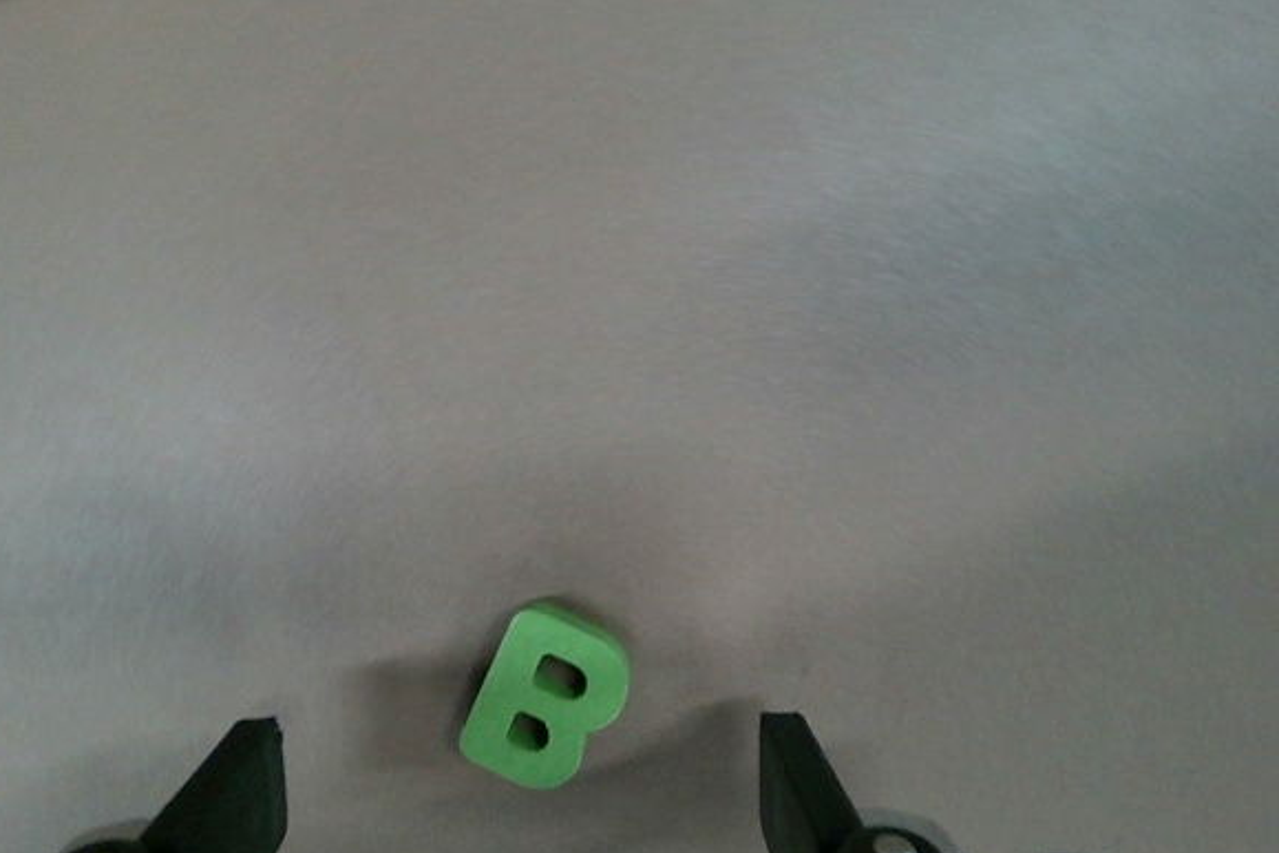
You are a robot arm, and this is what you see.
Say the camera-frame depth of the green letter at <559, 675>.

roughly 16.0 cm

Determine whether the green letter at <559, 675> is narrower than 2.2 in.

yes

